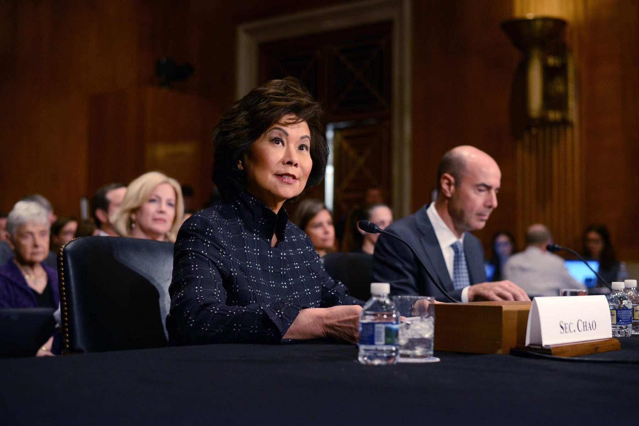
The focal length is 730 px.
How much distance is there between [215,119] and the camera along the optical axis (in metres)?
8.85

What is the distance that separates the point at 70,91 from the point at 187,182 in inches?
69.6

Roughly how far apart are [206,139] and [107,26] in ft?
5.96

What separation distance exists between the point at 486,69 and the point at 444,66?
452 millimetres

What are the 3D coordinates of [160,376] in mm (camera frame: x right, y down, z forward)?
(-220, 226, 1010)

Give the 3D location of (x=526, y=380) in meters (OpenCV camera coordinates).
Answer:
(0.29, 0.24, 1.04)

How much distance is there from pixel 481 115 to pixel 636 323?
5365 millimetres

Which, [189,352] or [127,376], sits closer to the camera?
[127,376]

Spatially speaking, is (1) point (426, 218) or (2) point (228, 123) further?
(1) point (426, 218)

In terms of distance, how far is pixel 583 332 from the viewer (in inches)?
56.6

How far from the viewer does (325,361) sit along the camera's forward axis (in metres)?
1.21

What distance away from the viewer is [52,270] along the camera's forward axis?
415cm

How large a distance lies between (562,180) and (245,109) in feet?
17.6

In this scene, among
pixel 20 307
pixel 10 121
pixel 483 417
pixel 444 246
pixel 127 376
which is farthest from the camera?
pixel 10 121

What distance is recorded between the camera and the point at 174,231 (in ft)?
12.5

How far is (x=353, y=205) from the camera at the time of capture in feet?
26.1

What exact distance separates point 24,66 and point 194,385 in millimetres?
8452

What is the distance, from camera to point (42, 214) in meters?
4.23

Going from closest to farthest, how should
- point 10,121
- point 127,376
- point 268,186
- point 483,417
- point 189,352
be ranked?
point 483,417 → point 127,376 → point 189,352 → point 268,186 → point 10,121

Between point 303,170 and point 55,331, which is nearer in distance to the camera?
point 303,170

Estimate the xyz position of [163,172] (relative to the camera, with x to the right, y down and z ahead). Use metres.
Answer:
(-1.82, -0.47, 8.52)

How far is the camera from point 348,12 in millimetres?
7961

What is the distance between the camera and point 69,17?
28.5 feet
